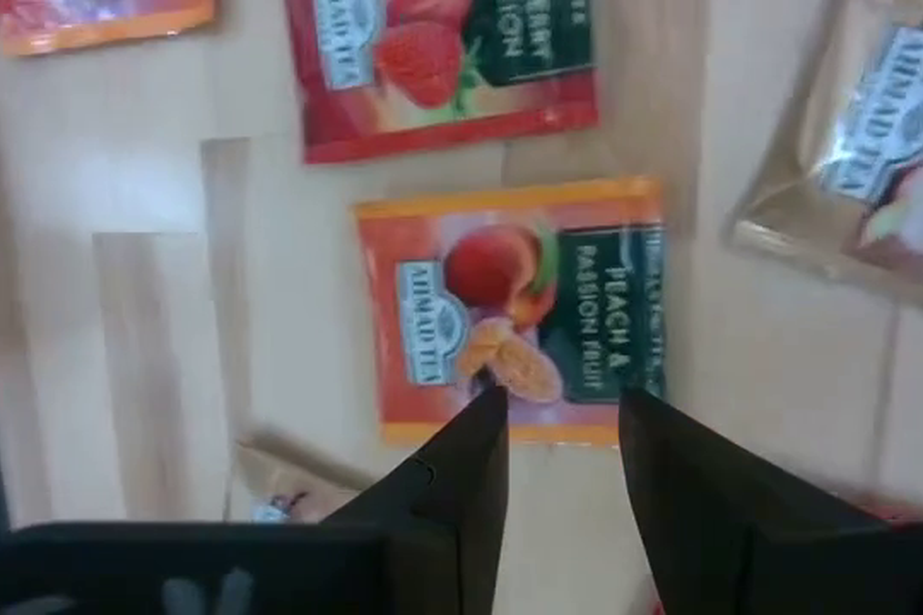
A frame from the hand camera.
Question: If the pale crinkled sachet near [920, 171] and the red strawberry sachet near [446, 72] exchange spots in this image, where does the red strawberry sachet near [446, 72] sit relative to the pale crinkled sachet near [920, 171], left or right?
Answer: right

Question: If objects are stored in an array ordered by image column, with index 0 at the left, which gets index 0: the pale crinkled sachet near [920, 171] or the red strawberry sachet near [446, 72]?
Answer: the red strawberry sachet

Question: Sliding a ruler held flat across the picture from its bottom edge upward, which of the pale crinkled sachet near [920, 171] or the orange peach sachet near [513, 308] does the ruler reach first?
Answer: the orange peach sachet

